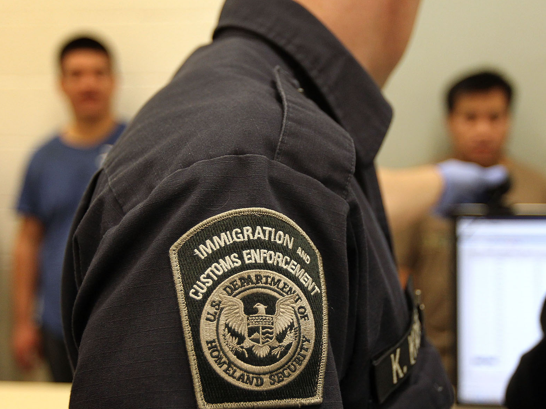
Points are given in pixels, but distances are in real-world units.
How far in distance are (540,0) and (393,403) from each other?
5.06 feet

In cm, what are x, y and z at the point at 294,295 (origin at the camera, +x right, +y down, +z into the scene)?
(1, 6, 37)

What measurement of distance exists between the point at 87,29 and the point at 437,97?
140cm

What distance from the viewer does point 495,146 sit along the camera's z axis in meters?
1.69

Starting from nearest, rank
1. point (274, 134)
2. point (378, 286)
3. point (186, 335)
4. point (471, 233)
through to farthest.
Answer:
point (186, 335) → point (274, 134) → point (378, 286) → point (471, 233)

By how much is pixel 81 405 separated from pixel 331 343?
0.58 ft

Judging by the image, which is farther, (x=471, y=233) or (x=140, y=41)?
(x=140, y=41)

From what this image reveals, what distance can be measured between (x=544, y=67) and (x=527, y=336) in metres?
1.03

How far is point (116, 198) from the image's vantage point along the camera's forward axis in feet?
1.40

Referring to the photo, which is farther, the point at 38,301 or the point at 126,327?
the point at 38,301

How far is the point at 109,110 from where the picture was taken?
2.08 metres

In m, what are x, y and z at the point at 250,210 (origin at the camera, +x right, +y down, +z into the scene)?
(-0.01, 0.00, 0.38)

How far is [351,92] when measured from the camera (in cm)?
59

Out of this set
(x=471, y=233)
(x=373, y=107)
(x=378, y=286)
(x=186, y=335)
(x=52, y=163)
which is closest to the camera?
(x=186, y=335)

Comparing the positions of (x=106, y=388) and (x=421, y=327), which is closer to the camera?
(x=106, y=388)

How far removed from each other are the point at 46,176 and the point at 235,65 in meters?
1.70

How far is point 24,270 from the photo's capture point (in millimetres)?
2130

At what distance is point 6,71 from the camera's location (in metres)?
2.34

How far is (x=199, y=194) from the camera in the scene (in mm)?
379

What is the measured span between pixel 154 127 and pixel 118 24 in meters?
1.95

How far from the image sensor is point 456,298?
3.30ft

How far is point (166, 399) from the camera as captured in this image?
0.35 meters

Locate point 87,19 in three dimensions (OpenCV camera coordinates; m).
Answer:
(-0.73, -0.73, 2.25)
